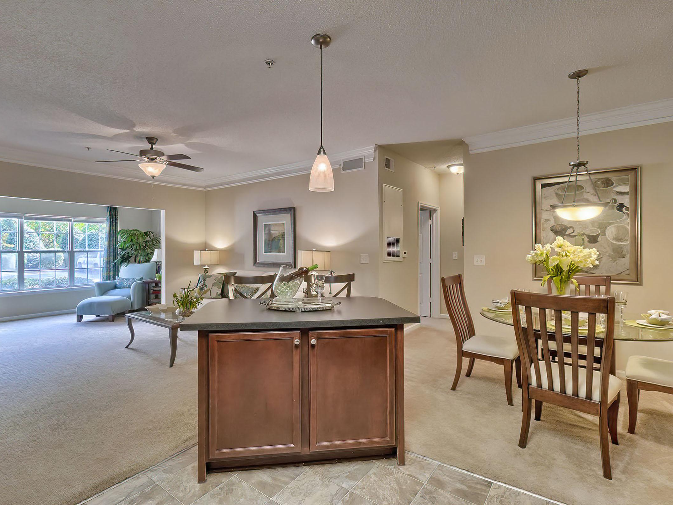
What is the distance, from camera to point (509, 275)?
408 centimetres

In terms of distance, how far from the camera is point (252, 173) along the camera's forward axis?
604cm

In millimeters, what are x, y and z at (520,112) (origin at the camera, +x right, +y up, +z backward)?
(1808, 1376, -3525)

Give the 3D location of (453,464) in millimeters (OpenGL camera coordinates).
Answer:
(680, -1232, -2070)

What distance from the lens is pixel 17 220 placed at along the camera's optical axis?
20.5ft

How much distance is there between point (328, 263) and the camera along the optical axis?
4.89m

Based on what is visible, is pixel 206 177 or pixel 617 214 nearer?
pixel 617 214

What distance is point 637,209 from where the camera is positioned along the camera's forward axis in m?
3.41

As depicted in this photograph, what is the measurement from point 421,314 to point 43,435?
5.58 meters

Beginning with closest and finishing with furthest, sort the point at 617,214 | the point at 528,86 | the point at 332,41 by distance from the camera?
1. the point at 332,41
2. the point at 528,86
3. the point at 617,214

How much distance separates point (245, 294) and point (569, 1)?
4820mm

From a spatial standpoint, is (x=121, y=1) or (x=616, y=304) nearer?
(x=121, y=1)

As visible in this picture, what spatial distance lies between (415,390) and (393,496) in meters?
1.38

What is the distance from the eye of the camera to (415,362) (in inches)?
152

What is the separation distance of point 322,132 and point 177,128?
163 cm

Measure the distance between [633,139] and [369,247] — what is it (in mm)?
2889

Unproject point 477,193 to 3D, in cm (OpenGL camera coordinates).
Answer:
(170, 71, -430)

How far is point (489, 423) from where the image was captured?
8.37 ft

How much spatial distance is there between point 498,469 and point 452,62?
2.65 metres

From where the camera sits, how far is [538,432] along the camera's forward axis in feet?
7.96

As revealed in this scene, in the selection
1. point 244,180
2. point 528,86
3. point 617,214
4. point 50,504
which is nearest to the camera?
point 50,504

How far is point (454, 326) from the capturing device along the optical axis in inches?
119

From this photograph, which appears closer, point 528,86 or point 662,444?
point 662,444
